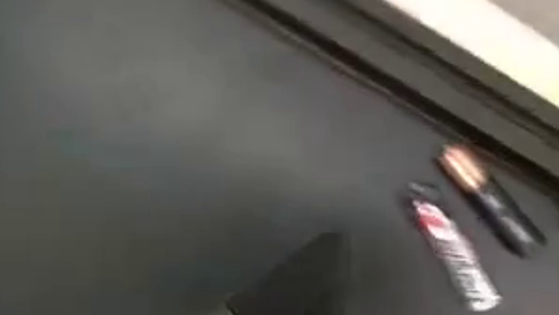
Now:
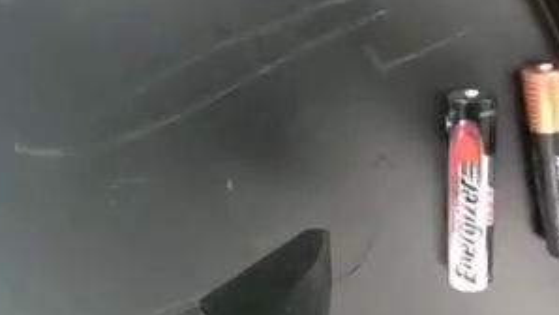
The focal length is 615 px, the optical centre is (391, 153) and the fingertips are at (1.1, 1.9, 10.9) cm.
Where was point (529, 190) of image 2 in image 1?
[490, 225]
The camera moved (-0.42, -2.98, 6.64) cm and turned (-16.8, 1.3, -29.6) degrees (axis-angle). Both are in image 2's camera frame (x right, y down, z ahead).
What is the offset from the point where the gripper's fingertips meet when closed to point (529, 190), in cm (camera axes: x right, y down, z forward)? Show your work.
Match in image 1: (490, 225)
Lens distortion: small
Corrected for the turn = (490, 225) rotated by (16.8, -1.3, 29.6) degrees = (474, 87)
Disparity in y = 87 - 190 = -103 px
Pixels from centre = 87 - 153 = -66 px
Depth = (focal length * move down - pixels from centre * move ahead) / disparity = (615 * (-2.98) - (-66) * 6.64) / (-103) = (-1832.7 - (-438.24)) / (-103) = -1394.46 / (-103) = 13.5 cm
Right of the camera = (x - centre x) * depth / focal length = (529 - 391) * 13.5 / 615 = 3.0 cm
Down from the camera = (y - centre y) * depth / focal length = (190 - 153) * 13.5 / 615 = 0.8 cm
Offset = (right, down, depth) - fingertips = (3.0, 0.8, 13.5) - (1.1, 1.9, 10.9) = (1.9, -1.1, 2.6) cm
Is that point where the fingertips would close? no
